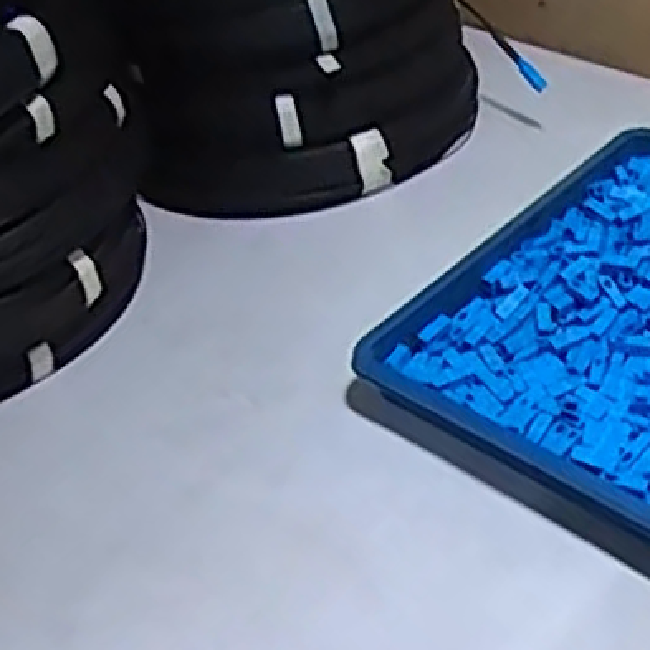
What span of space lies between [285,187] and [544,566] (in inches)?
14.56

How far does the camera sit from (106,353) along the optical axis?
0.734 meters

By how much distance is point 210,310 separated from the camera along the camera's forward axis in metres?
0.752

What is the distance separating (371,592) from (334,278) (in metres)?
0.265

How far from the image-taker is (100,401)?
696 millimetres

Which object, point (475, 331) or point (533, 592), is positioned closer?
point (533, 592)

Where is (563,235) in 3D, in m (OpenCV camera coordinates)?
(0.158, -0.059, 0.708)

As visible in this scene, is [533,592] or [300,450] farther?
[300,450]

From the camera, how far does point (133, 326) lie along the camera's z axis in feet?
2.448

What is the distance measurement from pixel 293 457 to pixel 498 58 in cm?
43.8

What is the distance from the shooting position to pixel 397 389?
25.32 inches

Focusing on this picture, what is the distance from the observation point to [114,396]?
0.697m

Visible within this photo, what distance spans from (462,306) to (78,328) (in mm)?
244

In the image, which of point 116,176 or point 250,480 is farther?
point 116,176

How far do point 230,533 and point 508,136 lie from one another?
0.435 meters

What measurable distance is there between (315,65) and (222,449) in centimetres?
28.0

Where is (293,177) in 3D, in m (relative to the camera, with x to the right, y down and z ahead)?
(-0.023, -0.109, 0.808)

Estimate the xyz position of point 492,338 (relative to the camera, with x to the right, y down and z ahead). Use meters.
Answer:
(0.102, 0.008, 0.662)

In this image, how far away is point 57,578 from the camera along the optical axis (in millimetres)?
574

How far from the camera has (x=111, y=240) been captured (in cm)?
71.1

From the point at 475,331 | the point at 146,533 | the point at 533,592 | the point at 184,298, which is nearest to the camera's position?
the point at 533,592

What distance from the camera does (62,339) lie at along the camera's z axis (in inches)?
27.96

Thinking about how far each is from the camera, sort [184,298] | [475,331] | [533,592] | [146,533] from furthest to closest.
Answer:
[184,298] > [475,331] > [146,533] > [533,592]
